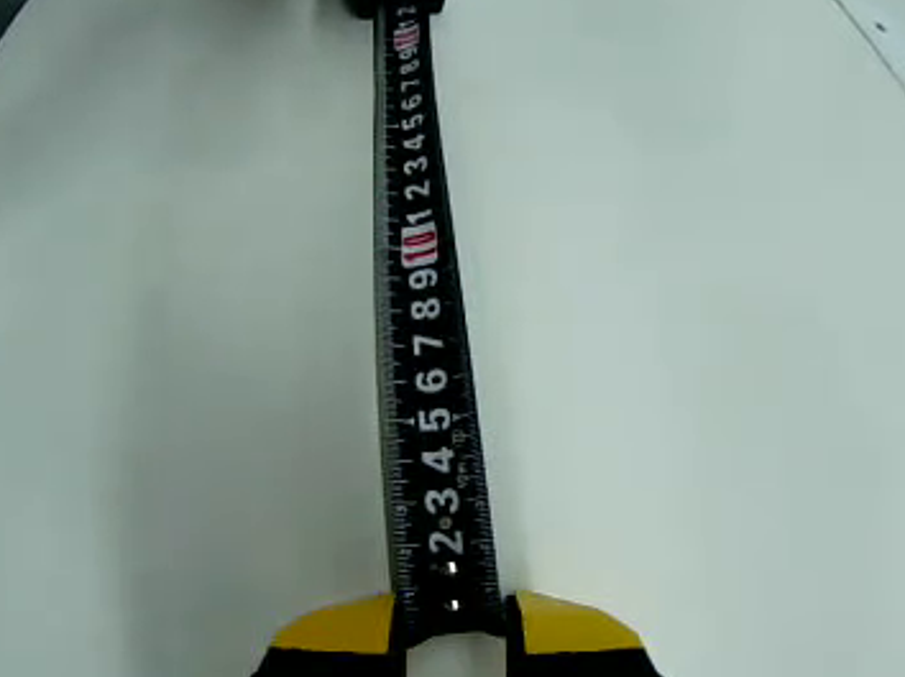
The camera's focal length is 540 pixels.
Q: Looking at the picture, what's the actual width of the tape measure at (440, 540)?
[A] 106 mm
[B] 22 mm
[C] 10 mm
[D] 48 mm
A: [B]
